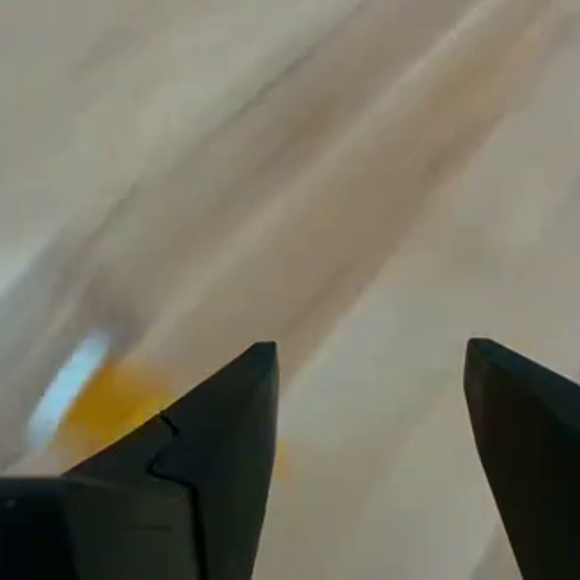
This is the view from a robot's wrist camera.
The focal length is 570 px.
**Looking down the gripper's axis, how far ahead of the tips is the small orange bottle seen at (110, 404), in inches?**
1.8

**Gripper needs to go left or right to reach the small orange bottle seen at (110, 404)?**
left

